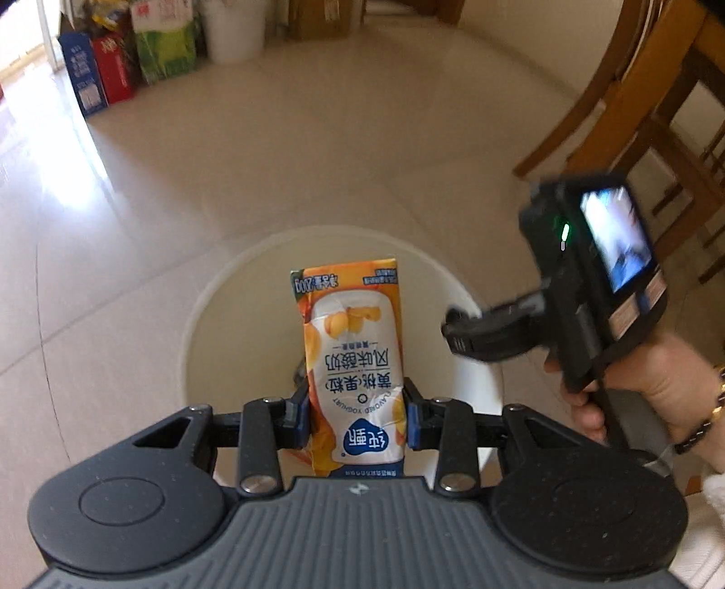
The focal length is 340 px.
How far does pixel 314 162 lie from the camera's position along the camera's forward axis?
655mm

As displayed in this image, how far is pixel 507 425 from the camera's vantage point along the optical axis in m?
0.086

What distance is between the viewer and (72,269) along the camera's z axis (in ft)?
1.582

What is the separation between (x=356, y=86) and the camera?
0.845m

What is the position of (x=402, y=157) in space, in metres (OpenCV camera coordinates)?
(0.101, -0.340, 0.692)

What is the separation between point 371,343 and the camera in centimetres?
11.9

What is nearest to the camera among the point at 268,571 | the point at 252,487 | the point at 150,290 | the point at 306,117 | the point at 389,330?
the point at 268,571

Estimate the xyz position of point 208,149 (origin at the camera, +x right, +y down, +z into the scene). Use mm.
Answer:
(-337, -368, 653)

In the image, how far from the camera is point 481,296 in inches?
21.35

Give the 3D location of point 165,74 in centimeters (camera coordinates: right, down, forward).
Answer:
(-66.1, -81.7, 81.0)

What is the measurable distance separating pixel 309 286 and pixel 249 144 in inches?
27.27

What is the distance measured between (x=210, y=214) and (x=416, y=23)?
174.5 cm

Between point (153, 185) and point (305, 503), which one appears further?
point (153, 185)

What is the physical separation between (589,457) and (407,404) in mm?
67

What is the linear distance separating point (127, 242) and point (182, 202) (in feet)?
0.443

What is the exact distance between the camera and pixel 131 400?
0.404m

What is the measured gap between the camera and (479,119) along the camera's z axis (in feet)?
2.748

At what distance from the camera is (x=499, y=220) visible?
0.638 meters

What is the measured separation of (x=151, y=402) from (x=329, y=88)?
90.4 cm

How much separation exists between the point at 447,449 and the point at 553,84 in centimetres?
192.3

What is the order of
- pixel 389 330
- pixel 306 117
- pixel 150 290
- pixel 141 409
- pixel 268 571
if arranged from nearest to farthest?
pixel 268 571, pixel 389 330, pixel 141 409, pixel 150 290, pixel 306 117

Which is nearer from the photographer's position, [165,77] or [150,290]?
[150,290]

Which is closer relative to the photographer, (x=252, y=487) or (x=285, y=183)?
(x=252, y=487)
